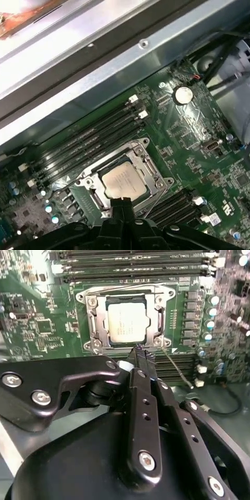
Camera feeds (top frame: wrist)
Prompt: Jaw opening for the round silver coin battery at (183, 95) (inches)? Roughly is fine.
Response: 1 inch.

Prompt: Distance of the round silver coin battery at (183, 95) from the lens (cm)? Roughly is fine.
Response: 24 centimeters.

